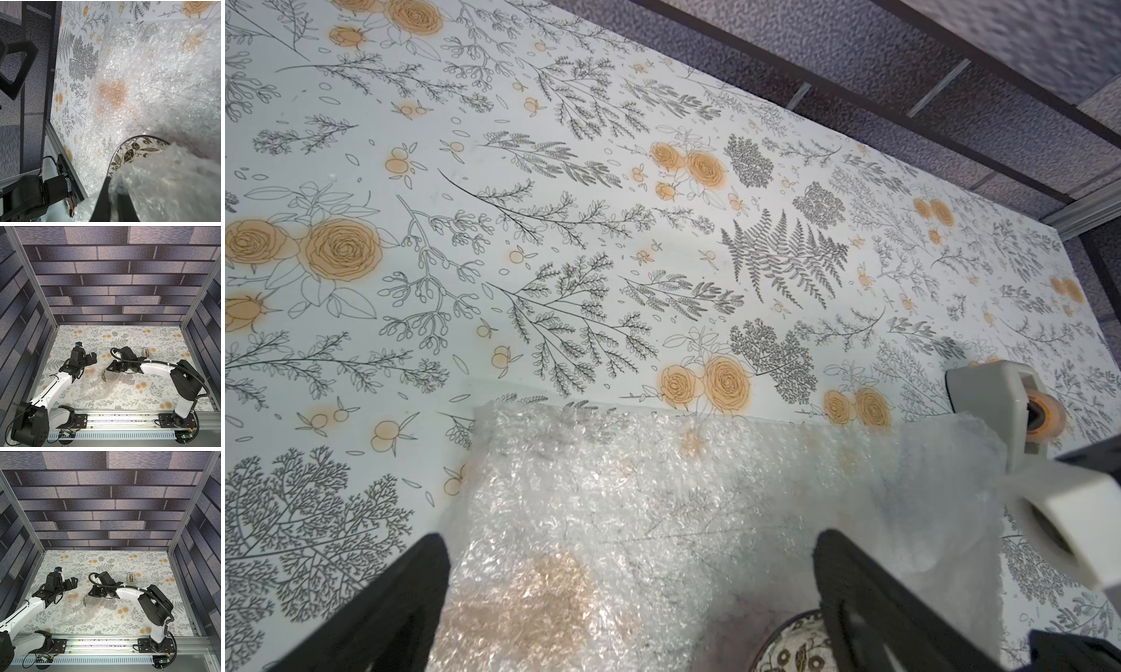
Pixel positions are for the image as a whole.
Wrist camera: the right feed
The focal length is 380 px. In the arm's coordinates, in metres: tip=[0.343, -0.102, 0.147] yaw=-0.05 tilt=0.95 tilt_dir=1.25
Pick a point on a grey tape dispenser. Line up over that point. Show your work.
Grey tape dispenser: pixel (1002, 400)
Spot straight below the gripper: (542, 532)
Offset right in the picture ~ 0.382 m
Offset up in the picture ~ 0.093 m
Picture right, in the arm's axes = (cos(yaw), sin(yaw)) = (cos(-0.05), sin(-0.05)) = (0.999, -0.050)
Picture up, in the arm's axes = (-sin(yaw), cos(yaw)) = (0.050, 0.999)
Move = offset right * picture right + offset up * picture up = 0.382 * (0.999, -0.050) + 0.093 * (0.050, 0.999) = (0.386, 0.074) m
Goal = tip + move = (0.343, -0.102) + (0.386, 0.074) = (0.729, -0.028) m
Length of the move = sqrt(0.386**2 + 0.074**2) = 0.393 m
Lined up before the move (within 0.02 m)? 0.393 >= 0.02, so no
